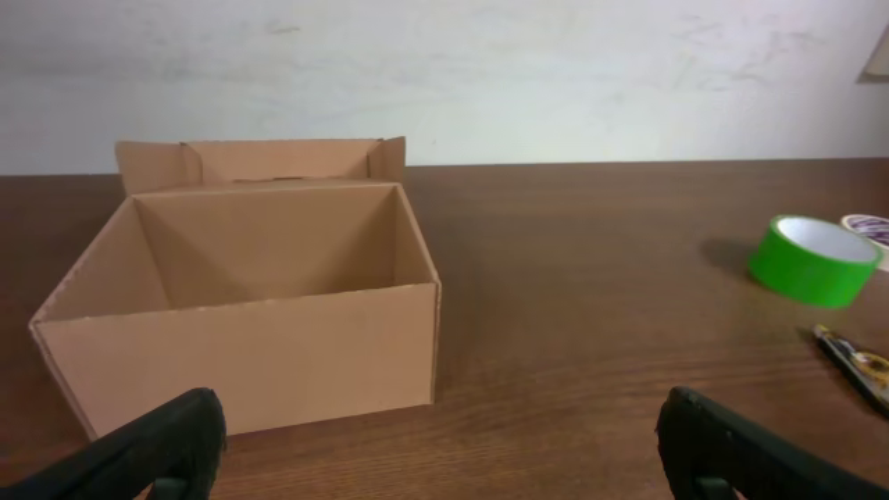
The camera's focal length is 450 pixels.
Which direction and how far sideways to align the fingertips with the box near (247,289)? No need to be exact. Tell me briefly.
Answer:
Maybe 16 centimetres to the left.
Would moving the gripper 12 centimetres in its pointing direction leave it still before the box?
Answer:
yes
